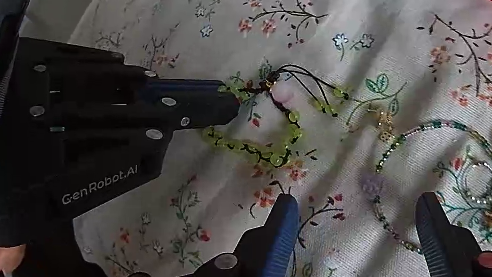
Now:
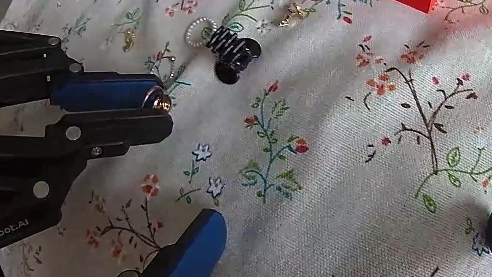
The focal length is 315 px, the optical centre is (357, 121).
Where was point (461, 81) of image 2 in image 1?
out of view
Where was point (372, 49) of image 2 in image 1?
out of view
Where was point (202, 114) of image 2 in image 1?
out of view
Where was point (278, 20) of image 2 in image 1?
out of view
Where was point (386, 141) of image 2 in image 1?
out of view
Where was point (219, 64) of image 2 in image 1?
out of view
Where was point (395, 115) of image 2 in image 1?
out of view
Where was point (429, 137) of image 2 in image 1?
out of view
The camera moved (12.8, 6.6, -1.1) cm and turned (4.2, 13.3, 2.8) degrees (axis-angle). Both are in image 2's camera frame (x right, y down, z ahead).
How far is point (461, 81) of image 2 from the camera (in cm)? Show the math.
Match in image 1: out of view, so can't triangulate
Estimated depth ~ 13.1 cm
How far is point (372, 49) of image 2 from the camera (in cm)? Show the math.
Match in image 1: out of view, so can't triangulate
Estimated depth ~ 14.0 cm
